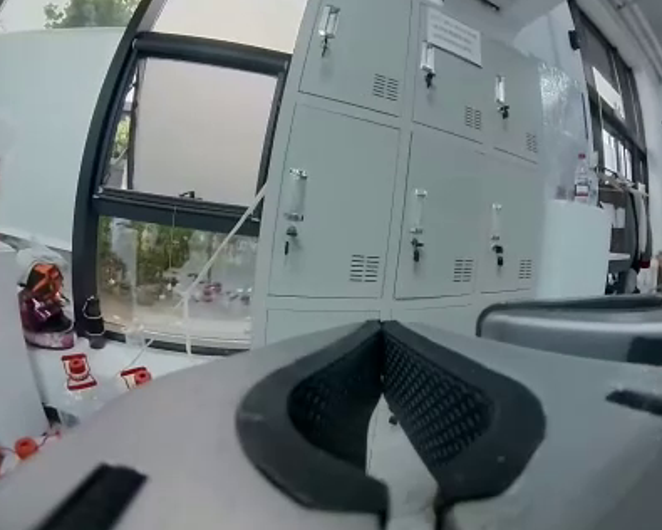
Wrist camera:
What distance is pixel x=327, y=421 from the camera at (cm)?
8.4 cm
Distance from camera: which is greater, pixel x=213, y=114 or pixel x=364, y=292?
Pixel x=213, y=114
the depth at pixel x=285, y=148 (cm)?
49.5 cm
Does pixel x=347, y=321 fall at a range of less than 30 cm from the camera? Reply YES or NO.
NO
